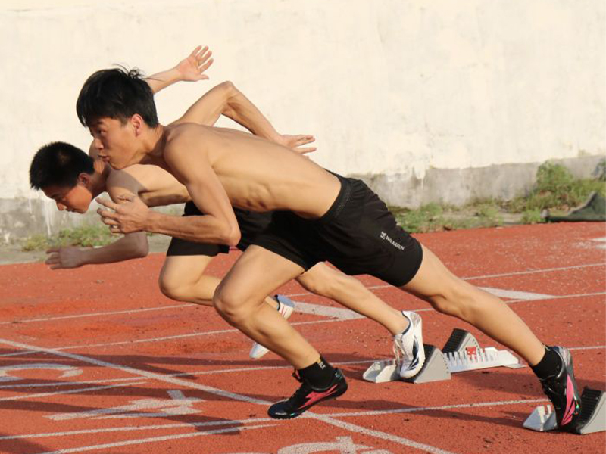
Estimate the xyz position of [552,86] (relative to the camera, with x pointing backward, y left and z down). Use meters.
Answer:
(-32.22, -3.70, -2.08)

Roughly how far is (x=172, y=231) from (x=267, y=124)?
3.81 metres

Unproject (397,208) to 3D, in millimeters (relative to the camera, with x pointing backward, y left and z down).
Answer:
(-30937, -1341, -264)

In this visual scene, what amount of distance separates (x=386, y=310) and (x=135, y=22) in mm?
16377

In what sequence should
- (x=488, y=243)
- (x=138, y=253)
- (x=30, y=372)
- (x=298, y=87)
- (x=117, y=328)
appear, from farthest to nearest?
(x=298, y=87), (x=488, y=243), (x=117, y=328), (x=30, y=372), (x=138, y=253)

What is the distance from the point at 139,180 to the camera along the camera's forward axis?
12.5 metres

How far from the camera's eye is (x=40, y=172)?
39.2ft

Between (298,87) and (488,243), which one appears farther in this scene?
(298,87)

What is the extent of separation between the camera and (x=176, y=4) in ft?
95.5

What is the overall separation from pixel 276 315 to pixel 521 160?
21.7 metres

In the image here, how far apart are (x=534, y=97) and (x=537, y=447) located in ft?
72.0

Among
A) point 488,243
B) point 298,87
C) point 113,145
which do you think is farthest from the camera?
point 298,87

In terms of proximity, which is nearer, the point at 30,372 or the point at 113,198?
the point at 113,198

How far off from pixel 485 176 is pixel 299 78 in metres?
3.40

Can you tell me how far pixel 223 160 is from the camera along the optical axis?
32.1 ft

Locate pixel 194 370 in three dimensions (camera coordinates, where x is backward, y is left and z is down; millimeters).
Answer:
(-14336, 716, 946)

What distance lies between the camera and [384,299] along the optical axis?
1928 centimetres

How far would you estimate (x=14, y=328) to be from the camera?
18062 mm

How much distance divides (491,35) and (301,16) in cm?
318

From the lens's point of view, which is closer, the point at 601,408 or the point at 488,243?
the point at 601,408

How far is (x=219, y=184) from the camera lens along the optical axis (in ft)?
31.1

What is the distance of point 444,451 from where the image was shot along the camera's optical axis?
1038cm

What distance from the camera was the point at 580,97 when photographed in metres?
32.5
